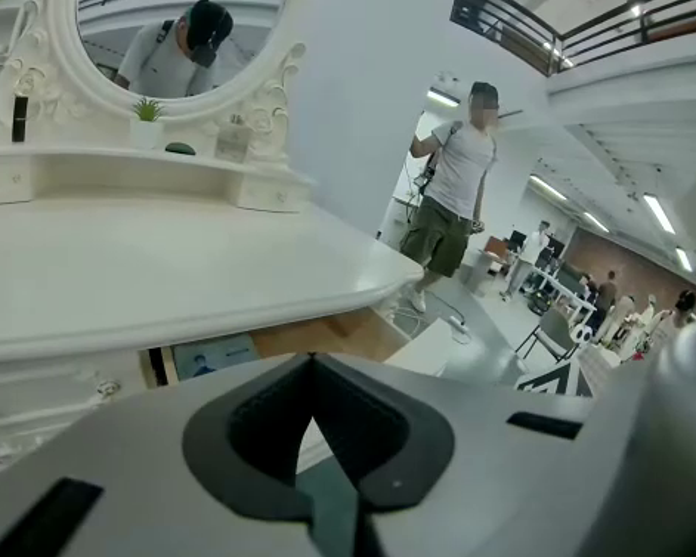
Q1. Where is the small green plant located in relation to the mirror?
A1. The small green plant is in a white pot on the shelf below the mirror.

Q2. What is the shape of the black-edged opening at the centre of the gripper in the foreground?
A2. Roughly triangular

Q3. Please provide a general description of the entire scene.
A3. A white dressing table with an ornate mirror and an open drawer stands in a large indoor workspace, viewed from behind a gripper. A person in a cap, a light T-shirt and dark green shorts stands beyond the table. Other people, desks and chairs are visible in the background beneath bright ceiling lights.

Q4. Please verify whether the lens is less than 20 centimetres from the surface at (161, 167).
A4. No.

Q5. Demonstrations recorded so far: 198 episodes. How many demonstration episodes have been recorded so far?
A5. A total of 198 episodes have been recorded so far.

